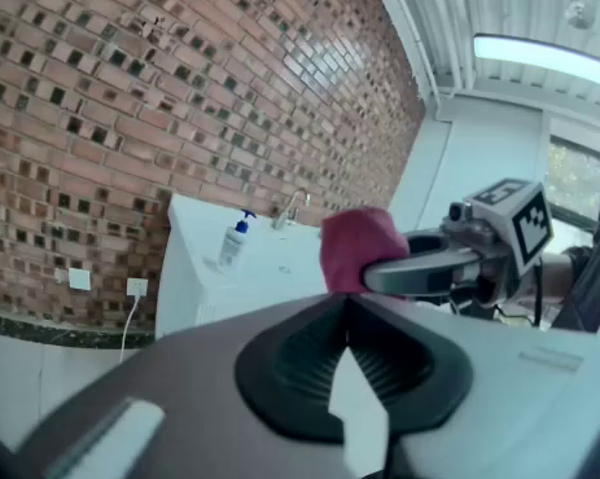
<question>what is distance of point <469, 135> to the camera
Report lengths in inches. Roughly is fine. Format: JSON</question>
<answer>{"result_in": 51}</answer>
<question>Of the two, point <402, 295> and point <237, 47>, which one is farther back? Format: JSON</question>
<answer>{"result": "point <237, 47>"}</answer>
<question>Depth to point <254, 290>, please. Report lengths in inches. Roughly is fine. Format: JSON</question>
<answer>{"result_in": 20}</answer>
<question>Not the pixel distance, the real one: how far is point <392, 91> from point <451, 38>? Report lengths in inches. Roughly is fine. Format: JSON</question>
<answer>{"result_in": 29}</answer>
